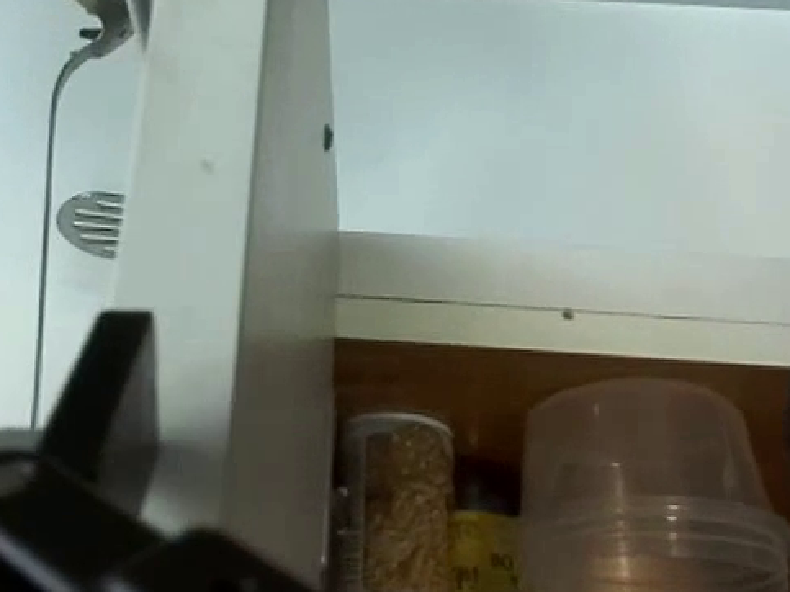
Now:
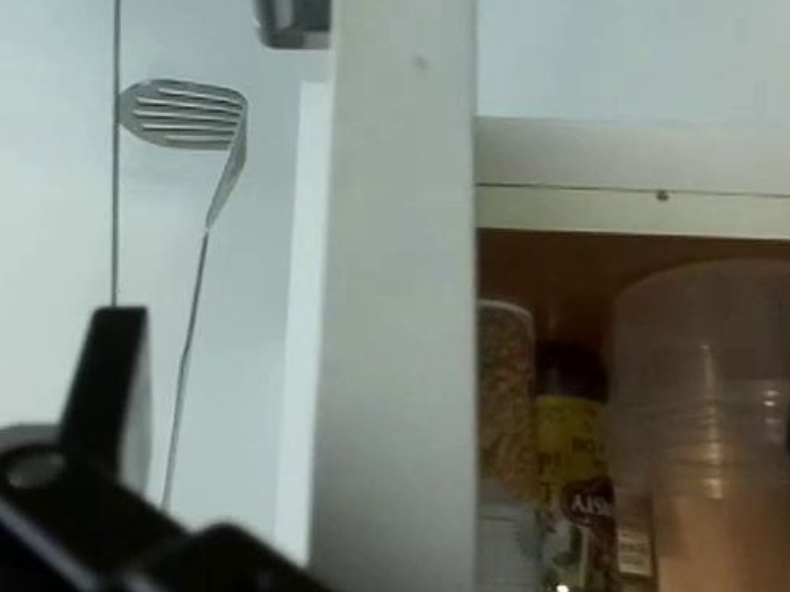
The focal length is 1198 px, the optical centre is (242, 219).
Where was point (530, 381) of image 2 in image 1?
[447, 495]
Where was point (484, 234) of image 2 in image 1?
[388, 346]
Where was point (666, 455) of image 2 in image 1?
[578, 571]
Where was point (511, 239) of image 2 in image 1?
[423, 353]
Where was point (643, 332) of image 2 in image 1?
[551, 447]
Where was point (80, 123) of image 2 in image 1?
[12, 233]
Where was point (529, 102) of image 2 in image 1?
[459, 226]
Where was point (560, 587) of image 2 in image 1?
out of view
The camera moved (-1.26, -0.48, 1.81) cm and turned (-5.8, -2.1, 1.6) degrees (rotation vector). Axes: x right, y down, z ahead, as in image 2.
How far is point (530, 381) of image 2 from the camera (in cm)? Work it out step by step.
Same point in image 1: (447, 495)
Lens distortion: small
Without the rotation = (447, 495) rotated by (5.8, 2.1, -1.6) degrees = (494, 365)
Parallax in x = 494 - 530 = -36 px
Pixels from centre = 494 - 242 = 252 px
Depth = (focal length * move right - pixels from centre * move ahead) / parallax = (1198 * (-1.26) - 252 * 1.81) / (-36) = (-1509.48 - 456.12) / (-36) = -1965.6 / (-36) = 54.6 cm
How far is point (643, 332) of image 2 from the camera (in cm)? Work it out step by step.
Same point in image 1: (551, 447)
Lens distortion: small
Without the rotation = (551, 447) rotated by (5.8, 2.1, -1.6) degrees = (598, 316)
Parallax in x = 598 - 643 = -45 px
Pixels from centre = 598 - 242 = 356 px
Depth = (focal length * move right - pixels from centre * move ahead) / parallax = (1198 * (-1.26) - 356 * 1.81) / (-45) = (-1509.48 - 644.36) / (-45) = -2153.84 / (-45) = 47.9 cm
